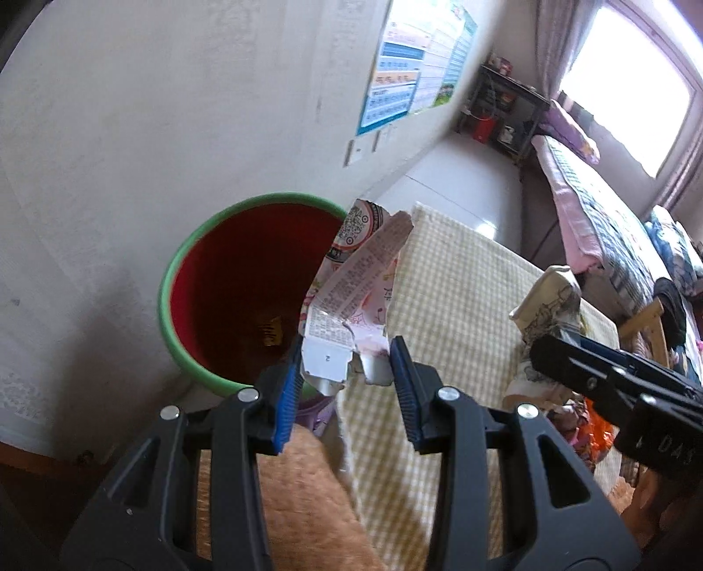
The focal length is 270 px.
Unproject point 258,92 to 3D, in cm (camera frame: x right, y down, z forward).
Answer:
(-13.7, -27.5, 31.8)

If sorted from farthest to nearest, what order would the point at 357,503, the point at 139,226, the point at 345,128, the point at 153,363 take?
the point at 345,128
the point at 153,363
the point at 139,226
the point at 357,503

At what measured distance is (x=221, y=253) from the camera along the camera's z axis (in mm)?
330

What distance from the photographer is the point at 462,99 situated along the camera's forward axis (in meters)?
1.66

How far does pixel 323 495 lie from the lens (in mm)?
132

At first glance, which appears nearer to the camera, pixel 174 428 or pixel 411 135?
pixel 174 428

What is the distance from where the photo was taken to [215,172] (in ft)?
1.15

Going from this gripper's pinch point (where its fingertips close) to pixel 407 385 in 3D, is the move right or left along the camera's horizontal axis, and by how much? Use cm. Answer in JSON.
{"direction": "right", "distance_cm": 2.0}

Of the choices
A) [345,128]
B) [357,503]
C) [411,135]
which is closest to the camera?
[357,503]

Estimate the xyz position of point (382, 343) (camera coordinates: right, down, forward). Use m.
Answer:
(0.015, 0.031, 0.121)

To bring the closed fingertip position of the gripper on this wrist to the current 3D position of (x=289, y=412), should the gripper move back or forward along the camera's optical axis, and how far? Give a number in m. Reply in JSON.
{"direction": "back", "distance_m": 0.049}

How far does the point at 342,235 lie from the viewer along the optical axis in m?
0.13

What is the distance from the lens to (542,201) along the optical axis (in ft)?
3.51

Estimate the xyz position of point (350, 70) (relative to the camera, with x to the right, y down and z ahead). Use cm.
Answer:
(0.1, -44.1, 45.9)

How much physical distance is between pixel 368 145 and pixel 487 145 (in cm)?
199.1

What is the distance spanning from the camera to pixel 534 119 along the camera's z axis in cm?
172.8

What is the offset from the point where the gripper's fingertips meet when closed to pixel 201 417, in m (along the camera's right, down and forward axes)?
(-0.047, 0.010, -0.063)

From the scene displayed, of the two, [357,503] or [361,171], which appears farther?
[361,171]

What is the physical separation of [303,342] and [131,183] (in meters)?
0.30

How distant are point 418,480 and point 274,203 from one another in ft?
1.14

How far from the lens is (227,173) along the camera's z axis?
1.227 feet

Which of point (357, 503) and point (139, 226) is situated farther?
point (139, 226)

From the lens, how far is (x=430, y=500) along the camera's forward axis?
17.8cm

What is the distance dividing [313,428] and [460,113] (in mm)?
2532

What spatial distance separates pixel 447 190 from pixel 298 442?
1.45 metres

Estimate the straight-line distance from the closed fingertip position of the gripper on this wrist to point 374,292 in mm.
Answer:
31

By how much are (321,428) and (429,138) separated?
5.482ft
